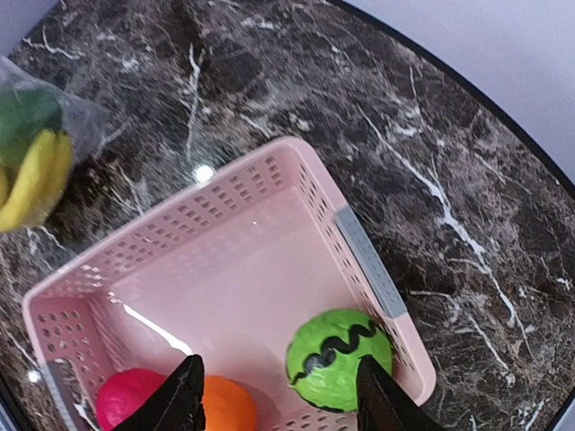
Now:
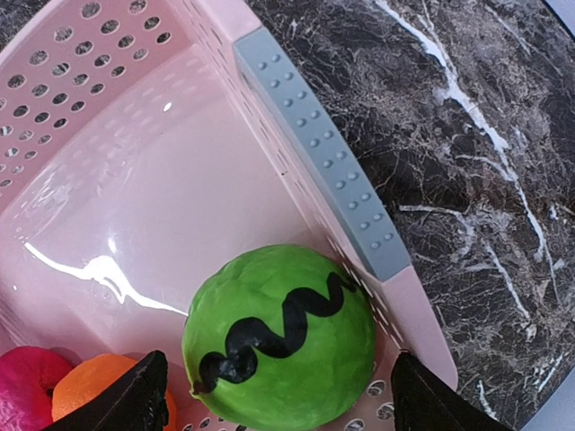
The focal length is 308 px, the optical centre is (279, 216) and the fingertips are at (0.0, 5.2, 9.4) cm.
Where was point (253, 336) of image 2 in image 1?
[333, 345]
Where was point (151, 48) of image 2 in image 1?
[271, 189]
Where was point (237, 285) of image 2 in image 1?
[325, 323]
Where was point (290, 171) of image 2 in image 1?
[349, 270]
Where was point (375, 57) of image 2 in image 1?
[400, 199]
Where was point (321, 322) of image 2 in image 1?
[365, 339]
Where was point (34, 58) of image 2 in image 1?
[214, 189]
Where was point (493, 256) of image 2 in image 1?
[474, 323]
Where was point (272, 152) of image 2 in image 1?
[339, 258]
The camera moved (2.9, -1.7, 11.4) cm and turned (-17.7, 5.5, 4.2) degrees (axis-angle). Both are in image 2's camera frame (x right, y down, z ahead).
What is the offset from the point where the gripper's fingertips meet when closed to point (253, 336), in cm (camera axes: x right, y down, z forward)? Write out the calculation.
Same point in image 1: (333, 345)
Lens distortion: too large to triangulate
Estimated depth ≈ 8.8 cm
Right of the camera ≈ -0.8 cm
Down from the camera ≈ 3.7 cm
From the fingertips = (right, down, depth) - fingertips = (-0.8, 3.7, 8.8) - (0.0, 5.2, 9.4) = (-0.8, -1.5, -0.6) cm
Between the fingers? maybe
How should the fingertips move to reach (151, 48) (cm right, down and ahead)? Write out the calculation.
Same point in image 1: (271, 189)
Lens distortion: too large to triangulate
Estimated depth ≈ 12.8 cm
Right of the camera ≈ -6.3 cm
Down from the camera ≈ -8.3 cm
From the fingertips = (right, down, depth) - fingertips = (-6.3, -8.3, 12.8) - (0.0, 5.2, 9.4) = (-6.3, -13.5, 3.4) cm
Between the fingers? no
